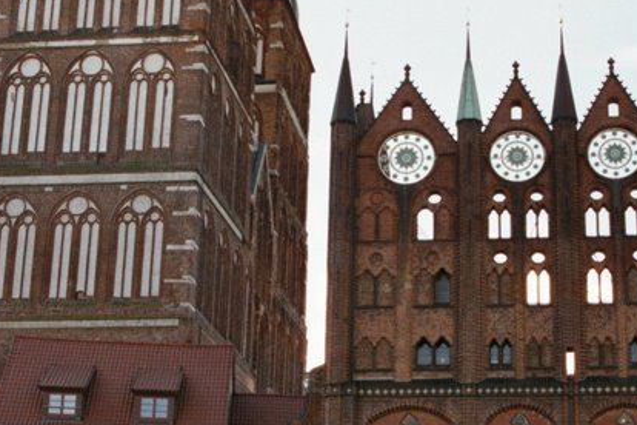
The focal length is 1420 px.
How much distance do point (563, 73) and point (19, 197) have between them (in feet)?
91.4

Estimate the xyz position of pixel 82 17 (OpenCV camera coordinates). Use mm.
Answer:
(-11511, -9490, 69702)

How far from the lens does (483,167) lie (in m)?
50.2

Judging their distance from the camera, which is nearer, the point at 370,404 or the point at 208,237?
the point at 370,404

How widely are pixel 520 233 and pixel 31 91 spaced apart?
29416 mm

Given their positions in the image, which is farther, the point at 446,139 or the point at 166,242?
the point at 166,242

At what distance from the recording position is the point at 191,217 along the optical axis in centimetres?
6503

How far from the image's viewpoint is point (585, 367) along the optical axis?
47.4 metres

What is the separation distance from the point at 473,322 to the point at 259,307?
104 ft

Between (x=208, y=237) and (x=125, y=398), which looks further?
(x=208, y=237)

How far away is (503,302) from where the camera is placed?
48.5 m

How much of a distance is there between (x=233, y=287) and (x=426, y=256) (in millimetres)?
24511

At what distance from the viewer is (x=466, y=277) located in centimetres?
4855

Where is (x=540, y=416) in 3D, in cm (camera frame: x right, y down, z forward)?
(747, 685, 4723)

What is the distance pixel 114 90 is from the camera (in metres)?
68.1

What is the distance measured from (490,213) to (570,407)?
292 inches

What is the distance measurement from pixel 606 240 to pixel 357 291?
881 cm

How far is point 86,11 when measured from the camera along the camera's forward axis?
69.8 metres

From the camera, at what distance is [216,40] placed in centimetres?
7086

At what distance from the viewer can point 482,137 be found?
50592 mm

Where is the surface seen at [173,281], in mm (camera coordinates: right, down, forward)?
(-6522, 3081, 63807)
